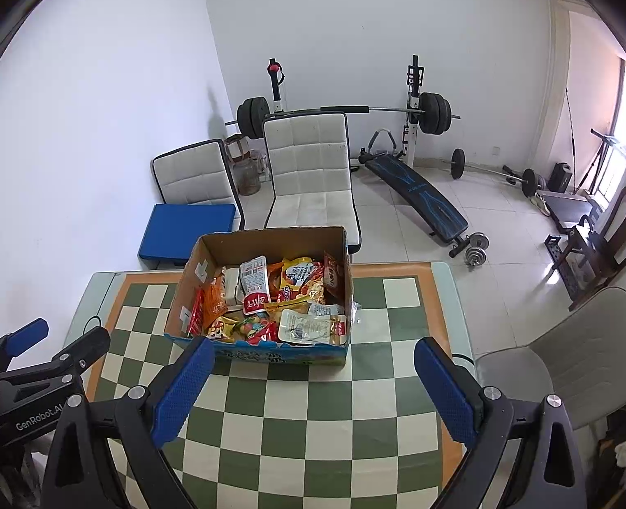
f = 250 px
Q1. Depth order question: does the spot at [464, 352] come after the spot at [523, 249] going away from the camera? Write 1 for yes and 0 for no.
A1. 0

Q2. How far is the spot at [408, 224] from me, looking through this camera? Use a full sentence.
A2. From where the picture was taken, the spot at [408, 224] is about 1.58 meters away.

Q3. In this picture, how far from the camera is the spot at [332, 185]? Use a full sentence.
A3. By my estimate, the spot at [332, 185] is 1.19 meters from the camera.

